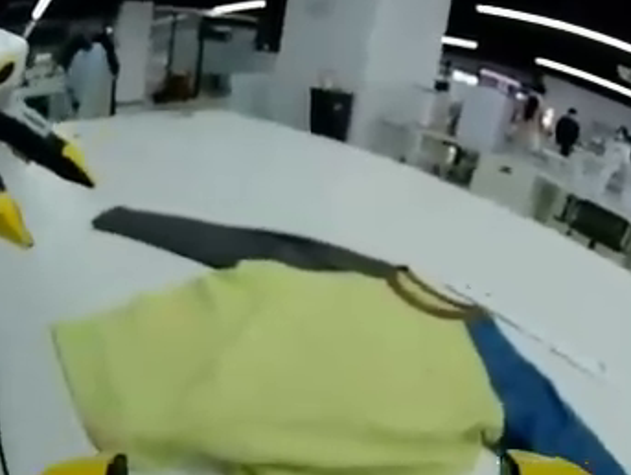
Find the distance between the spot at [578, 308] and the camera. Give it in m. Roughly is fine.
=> Roughly 0.5m.
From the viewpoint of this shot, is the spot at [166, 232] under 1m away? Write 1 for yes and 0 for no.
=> 1
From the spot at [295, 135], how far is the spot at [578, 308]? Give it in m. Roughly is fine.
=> Close to 1.2m.
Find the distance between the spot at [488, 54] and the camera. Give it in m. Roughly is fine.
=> It's 6.2m away.
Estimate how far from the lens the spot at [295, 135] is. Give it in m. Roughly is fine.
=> Estimated at 1.5m.
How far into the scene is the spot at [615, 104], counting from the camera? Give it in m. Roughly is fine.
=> Maybe 5.5m.
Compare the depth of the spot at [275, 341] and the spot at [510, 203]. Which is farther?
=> My answer is the spot at [510, 203].
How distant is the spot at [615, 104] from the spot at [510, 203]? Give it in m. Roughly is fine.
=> Roughly 6.0m.
